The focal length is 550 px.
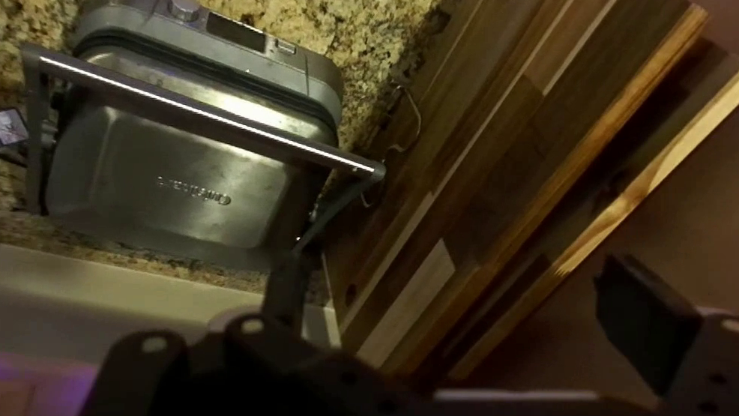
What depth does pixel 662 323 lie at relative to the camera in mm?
131

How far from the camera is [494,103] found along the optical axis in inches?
21.29

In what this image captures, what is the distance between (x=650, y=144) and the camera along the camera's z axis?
1.530 ft

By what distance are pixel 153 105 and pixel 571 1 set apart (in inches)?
14.63

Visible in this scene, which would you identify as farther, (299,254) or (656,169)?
(299,254)

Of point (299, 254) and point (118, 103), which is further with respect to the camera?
point (299, 254)

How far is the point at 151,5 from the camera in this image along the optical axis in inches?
22.36

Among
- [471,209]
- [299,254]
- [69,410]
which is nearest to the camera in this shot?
[69,410]

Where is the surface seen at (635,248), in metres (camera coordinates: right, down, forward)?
(0.256, 0.040, 0.538)

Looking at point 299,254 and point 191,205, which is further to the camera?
point 299,254

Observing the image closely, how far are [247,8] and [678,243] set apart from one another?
51.1 cm

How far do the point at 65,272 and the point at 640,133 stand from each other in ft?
2.117

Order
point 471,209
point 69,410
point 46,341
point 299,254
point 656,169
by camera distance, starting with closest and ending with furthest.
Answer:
1. point 69,410
2. point 656,169
3. point 471,209
4. point 46,341
5. point 299,254

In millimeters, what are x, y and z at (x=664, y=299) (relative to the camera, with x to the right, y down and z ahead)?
(69, 22, 131)

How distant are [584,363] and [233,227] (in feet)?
1.314

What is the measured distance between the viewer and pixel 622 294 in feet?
0.492

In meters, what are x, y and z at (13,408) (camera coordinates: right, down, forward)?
(-0.142, 0.080, 0.212)

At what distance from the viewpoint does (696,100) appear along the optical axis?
17.47 inches

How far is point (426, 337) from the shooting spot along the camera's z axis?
21.40 inches

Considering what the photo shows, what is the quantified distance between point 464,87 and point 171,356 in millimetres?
536

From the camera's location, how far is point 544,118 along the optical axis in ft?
1.555

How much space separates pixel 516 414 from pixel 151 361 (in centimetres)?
6.6

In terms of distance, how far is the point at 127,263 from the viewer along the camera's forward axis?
2.324ft
